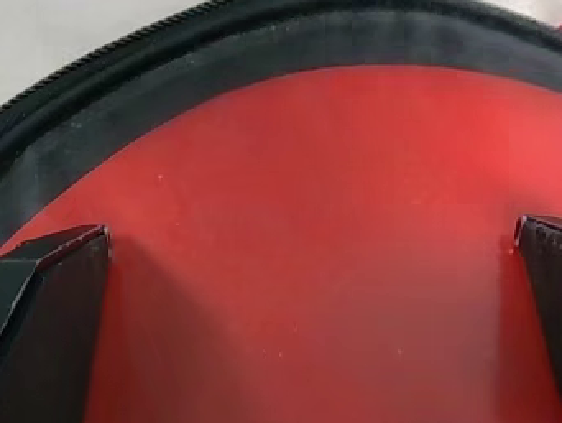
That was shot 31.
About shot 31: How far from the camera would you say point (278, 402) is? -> I'd say 3.8 inches.
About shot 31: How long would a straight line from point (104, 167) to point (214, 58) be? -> Looks like 1.1 inches.
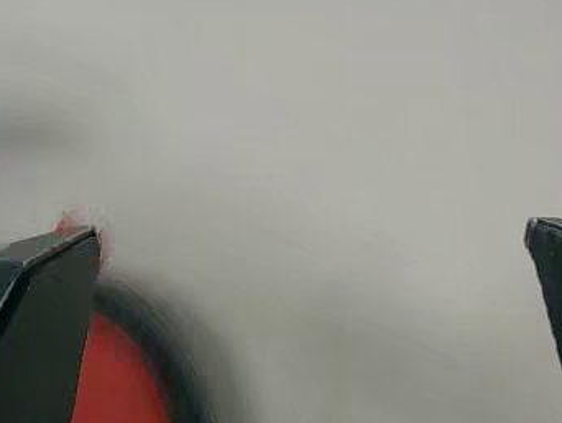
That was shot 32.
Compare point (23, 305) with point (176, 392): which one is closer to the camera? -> Point (23, 305) is nearer the lens.
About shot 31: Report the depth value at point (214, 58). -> Maybe 4.6 inches.
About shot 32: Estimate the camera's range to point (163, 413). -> Approximately 7.0 inches.
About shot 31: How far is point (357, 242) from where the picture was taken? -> Somewhere near 4.3 inches.
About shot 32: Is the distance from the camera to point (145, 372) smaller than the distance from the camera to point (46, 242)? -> no
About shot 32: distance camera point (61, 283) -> Roughly 3.3 inches from the viewpoint.
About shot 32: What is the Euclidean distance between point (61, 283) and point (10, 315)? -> About 0.6 inches apart.
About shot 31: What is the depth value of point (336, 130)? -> 4.6 inches.
